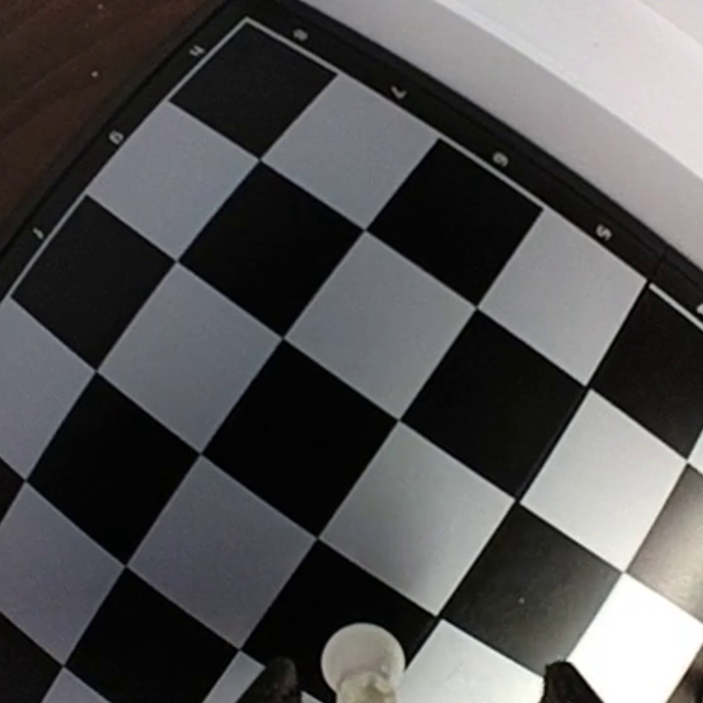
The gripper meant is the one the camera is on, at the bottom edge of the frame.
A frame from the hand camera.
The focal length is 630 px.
In the gripper frame, where vertically is the board at column 314, row 362 compared with the gripper's line of pointing (centimetres)? Answer in a sentence. In the wrist camera image, the vertical offset of the board at column 314, row 362 from the gripper's pointing line is 3.1 cm up.
can u tell if the board at column 314, row 362 is left or right of gripper
Answer in a sentence. To bring the tool in line with the board at column 314, row 362, nudge it left.
The board at column 314, row 362: how far in front of the fingers, along the direction the hand points (centimetres)? Answer in a sentence. The fingertips would draw even with the board at column 314, row 362 after a forward move of 6.3 cm.
